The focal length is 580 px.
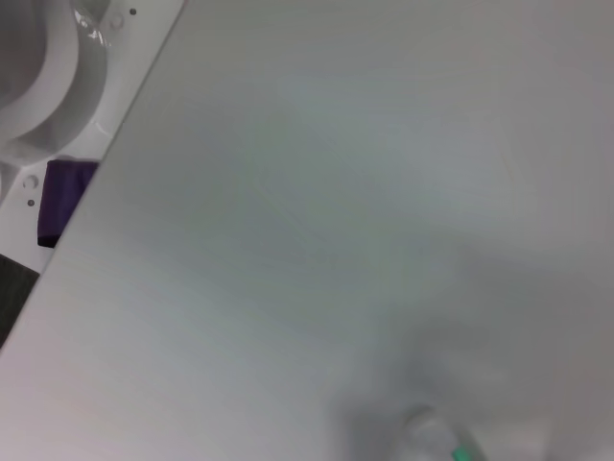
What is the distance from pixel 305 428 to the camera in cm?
19.5

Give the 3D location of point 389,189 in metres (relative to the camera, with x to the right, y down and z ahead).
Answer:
(0.026, -0.014, 0.198)

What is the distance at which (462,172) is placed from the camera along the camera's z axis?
0.20 meters

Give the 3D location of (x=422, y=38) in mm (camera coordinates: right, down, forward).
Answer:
(37, -66, 201)

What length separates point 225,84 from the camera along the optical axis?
0.20m

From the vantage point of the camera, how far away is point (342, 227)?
0.646 feet

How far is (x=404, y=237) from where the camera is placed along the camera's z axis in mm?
198

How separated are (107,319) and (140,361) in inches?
0.69

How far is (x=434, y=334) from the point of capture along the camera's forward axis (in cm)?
19.7

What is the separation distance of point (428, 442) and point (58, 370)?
0.405 ft

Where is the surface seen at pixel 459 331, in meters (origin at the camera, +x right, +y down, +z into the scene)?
(0.049, 0.034, 0.197)

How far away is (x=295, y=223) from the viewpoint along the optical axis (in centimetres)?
19.6

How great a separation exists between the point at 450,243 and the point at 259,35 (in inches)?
3.78

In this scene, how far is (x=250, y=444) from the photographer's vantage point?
0.635 feet

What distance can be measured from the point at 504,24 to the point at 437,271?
88 mm

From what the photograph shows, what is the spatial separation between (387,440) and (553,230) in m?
0.09

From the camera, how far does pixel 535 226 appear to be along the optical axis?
200mm

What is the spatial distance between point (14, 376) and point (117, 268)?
4.8 cm
